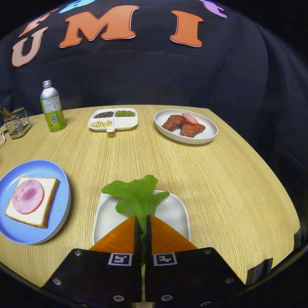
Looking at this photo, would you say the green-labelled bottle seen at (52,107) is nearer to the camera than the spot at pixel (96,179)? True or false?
false
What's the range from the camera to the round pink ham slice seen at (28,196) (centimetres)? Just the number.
15.7
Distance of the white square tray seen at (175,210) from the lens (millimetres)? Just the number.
202
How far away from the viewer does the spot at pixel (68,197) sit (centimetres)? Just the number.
17.5
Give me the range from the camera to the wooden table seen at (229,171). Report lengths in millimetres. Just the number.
308
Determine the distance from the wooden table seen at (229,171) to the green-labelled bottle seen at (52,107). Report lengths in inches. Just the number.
21.1
